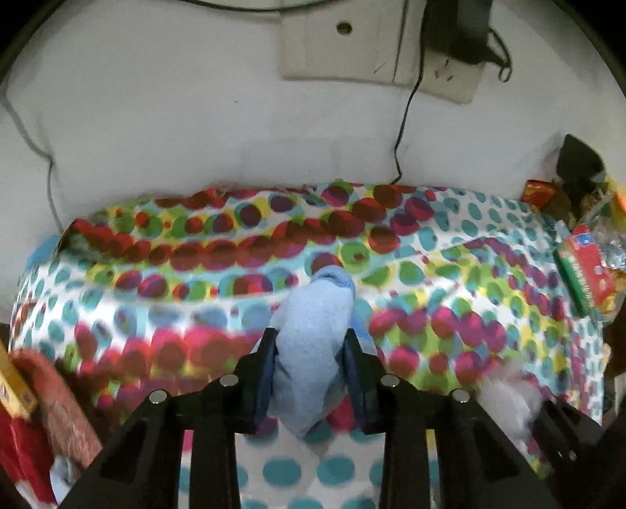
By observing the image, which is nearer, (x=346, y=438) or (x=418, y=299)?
(x=346, y=438)

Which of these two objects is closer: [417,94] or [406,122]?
[417,94]

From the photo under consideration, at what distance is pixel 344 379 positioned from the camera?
3.83 inches

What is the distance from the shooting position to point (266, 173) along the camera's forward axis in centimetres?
20.7

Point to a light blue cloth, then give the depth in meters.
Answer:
[313, 344], 0.093 meters

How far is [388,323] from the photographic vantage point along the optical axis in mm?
163

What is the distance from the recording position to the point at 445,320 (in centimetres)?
16.3

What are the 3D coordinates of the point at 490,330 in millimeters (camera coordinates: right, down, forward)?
(156, 53, 157)

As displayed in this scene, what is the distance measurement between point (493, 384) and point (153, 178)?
1.119ft

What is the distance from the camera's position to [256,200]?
0.643 ft

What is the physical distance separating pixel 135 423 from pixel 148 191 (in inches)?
8.58

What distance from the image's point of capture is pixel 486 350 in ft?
0.488

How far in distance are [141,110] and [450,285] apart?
0.294m

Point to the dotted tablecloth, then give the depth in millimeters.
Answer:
(450,275), 184 millimeters

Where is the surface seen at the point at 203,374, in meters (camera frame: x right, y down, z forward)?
(-0.070, 0.071, 0.138)

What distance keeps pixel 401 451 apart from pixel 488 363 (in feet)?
0.531

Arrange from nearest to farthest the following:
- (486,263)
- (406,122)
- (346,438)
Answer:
(346,438), (406,122), (486,263)

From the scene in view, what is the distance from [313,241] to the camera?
189mm

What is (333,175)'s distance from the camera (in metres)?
0.218
